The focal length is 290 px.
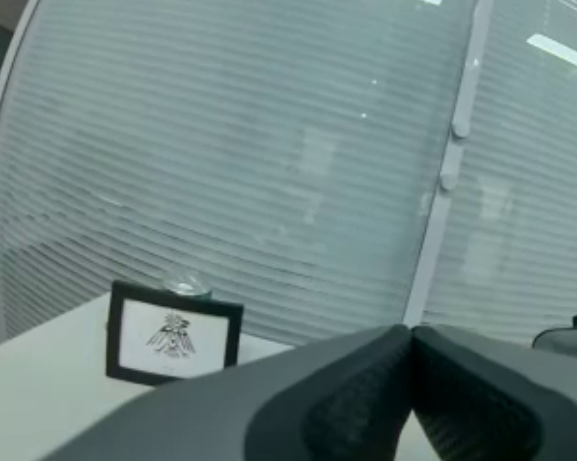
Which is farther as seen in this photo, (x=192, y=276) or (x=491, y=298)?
(x=491, y=298)

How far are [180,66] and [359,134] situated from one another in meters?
0.35

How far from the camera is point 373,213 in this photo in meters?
0.46

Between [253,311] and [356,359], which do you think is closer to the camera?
[356,359]

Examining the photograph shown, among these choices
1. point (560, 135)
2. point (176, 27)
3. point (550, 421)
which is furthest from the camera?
point (176, 27)

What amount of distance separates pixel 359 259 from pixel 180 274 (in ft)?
0.87

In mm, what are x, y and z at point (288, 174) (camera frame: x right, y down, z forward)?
(-2, -90, 483)

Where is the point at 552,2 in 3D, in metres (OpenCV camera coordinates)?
(0.503, -0.473, 0.308)

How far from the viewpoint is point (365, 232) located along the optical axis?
469 mm

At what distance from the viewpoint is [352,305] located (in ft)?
1.62

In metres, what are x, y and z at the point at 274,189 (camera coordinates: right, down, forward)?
(-0.023, -0.065, 0.491)

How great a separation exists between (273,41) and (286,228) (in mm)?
322

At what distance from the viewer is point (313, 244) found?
1.608 ft

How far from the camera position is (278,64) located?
0.46m

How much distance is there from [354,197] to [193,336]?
29.8 cm

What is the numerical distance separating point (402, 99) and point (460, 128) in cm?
11.1

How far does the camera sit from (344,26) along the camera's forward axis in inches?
16.79

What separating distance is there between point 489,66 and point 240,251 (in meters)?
0.55

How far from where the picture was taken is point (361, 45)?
425 millimetres

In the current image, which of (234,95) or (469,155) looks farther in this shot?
(234,95)

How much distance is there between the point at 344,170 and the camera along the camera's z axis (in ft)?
1.51

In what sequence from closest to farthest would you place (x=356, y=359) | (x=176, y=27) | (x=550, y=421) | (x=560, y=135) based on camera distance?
(x=550, y=421) < (x=356, y=359) < (x=560, y=135) < (x=176, y=27)

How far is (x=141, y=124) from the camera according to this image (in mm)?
529
